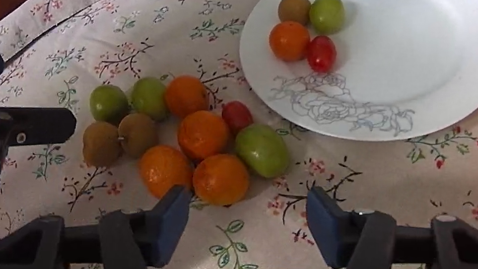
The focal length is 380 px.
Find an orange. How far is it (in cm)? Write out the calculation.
Location: (221, 180)
Edge pixels: (193, 180), (249, 180)
Span in pixels = 249 - 193 = 56 px
Actual span ≈ 3.1 cm
Distance = focal length × actual span / span in pixels = 380 × 3.1 / 56 = 21.0 cm
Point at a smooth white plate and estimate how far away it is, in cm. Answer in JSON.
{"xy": [420, 43], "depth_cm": 26.2}
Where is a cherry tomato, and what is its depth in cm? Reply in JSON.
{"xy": [322, 52], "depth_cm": 25.8}
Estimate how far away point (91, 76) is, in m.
0.317
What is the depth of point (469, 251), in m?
0.070
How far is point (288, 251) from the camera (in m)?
0.194
